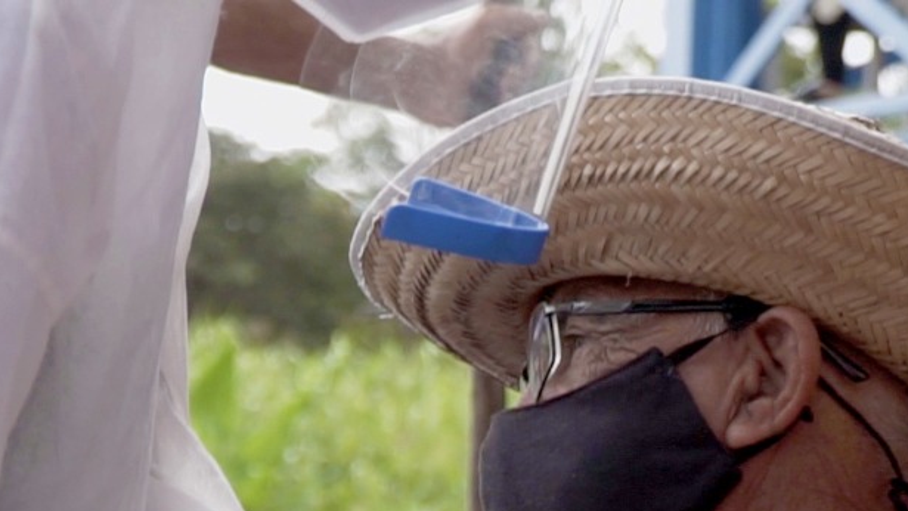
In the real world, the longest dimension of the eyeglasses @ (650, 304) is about 17 centimeters.
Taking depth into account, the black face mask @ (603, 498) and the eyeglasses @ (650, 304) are 10 centimeters apart.
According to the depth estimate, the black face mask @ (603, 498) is 145 centimeters from the camera.
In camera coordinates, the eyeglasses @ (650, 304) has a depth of 146 centimeters.
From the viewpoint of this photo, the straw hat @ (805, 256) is 142 centimeters away.
